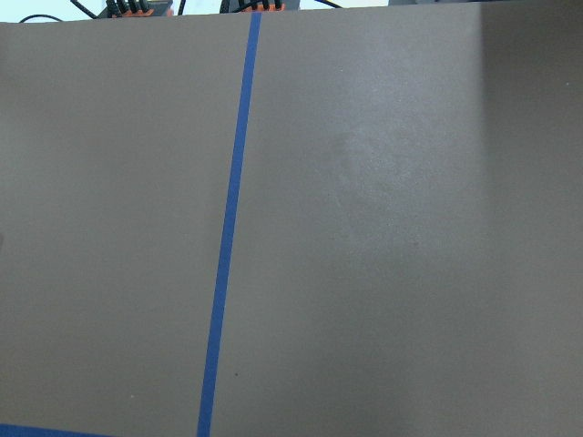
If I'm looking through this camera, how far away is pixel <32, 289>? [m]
Seen from the camera, pixel <32, 289> lies at a depth of 0.370 m.
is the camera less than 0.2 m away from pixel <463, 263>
No.
